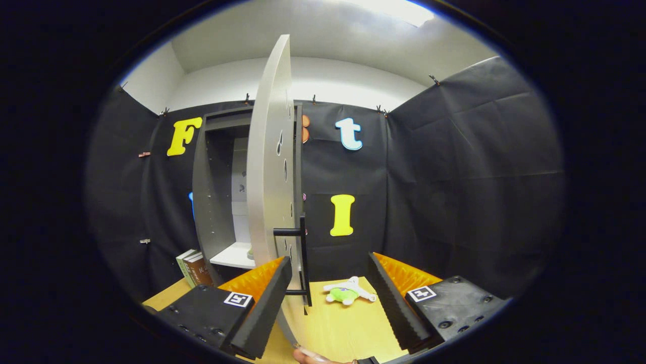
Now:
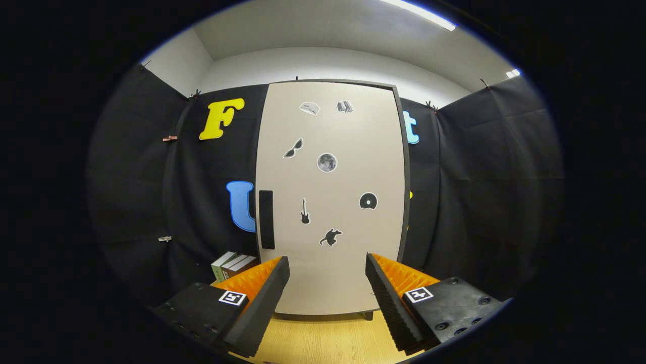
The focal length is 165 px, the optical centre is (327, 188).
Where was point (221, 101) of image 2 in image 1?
[184, 120]
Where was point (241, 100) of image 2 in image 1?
[200, 119]
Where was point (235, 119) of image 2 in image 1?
[195, 137]
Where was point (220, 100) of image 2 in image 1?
[183, 119]
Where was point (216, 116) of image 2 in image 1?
[179, 134]
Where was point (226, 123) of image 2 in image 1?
[187, 141]
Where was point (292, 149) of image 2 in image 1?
moved
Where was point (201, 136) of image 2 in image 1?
[168, 153]
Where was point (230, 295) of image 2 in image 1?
on the gripper
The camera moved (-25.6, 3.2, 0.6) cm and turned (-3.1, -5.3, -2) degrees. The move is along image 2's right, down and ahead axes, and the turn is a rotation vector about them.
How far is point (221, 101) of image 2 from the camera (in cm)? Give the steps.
Same point in image 1: (184, 120)
Lens distortion: too large to triangulate
Depth ≈ 85.4 cm
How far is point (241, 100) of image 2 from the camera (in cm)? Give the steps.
Same point in image 1: (200, 119)
Lens distortion: too large to triangulate
Depth ≈ 87.8 cm
